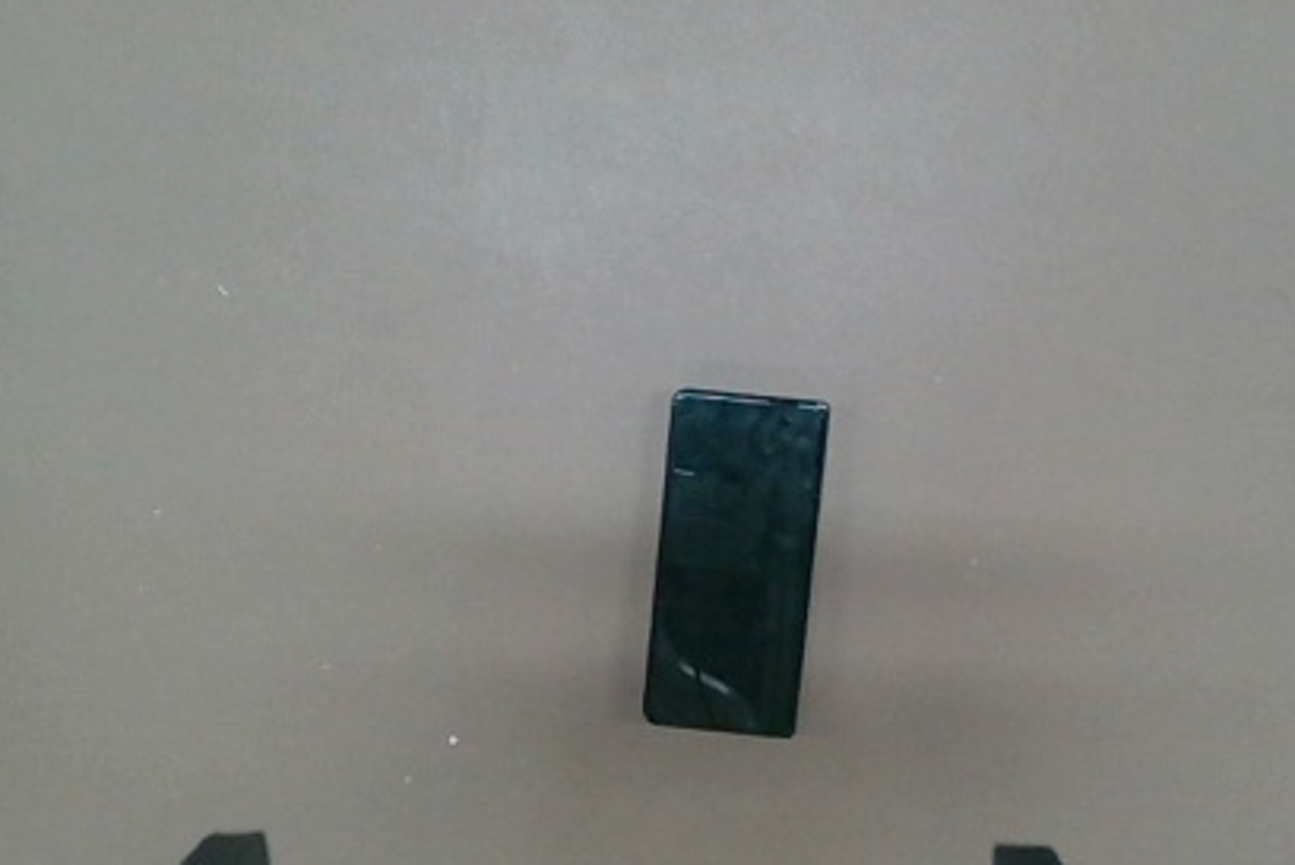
Tell me the width of the black glossy phone at (748, 454) in the real world. Measure in cm. Round it.
7 centimeters

Please tell me how long the black glossy phone at (748, 454) is. Measure in cm. Round it.
16 centimeters

Need depth of the black glossy phone at (748, 454) from the camera. Measure in cm. Round it.
55 centimeters

